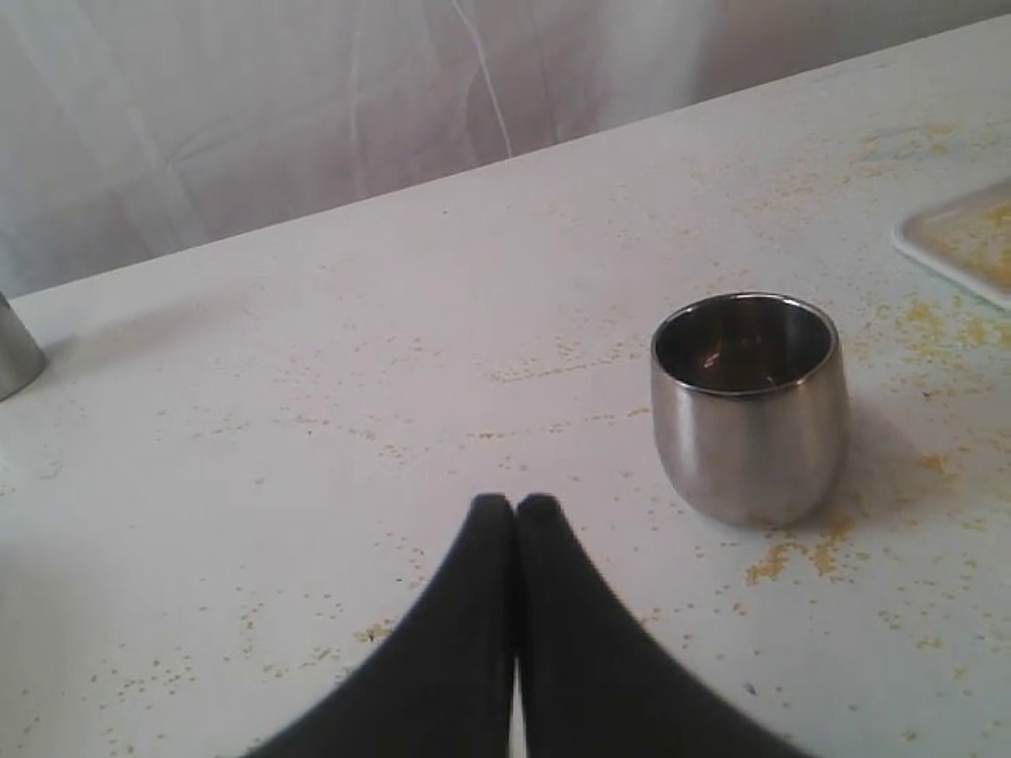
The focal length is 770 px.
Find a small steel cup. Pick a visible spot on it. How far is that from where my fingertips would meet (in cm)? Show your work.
Where the fingertips would meet: at (514, 551), depth: about 12.0 cm
Small steel cup: at (724, 354), depth: about 32.6 cm
Ahead = object depth - fingertip depth = 32.6 - 12.0 = 20.6 cm
Right of the fingertips: about 9.1 cm
Down from the fingertips: about -2.8 cm
Total distance = sqrt(ahead^2 + right^2 + down^2) = sqrt(20.6^2 + 9.1^2 + (-2.8)^2) = 22.7 cm
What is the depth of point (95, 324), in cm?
62.8
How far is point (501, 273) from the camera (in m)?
0.536
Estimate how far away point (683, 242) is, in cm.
51.4
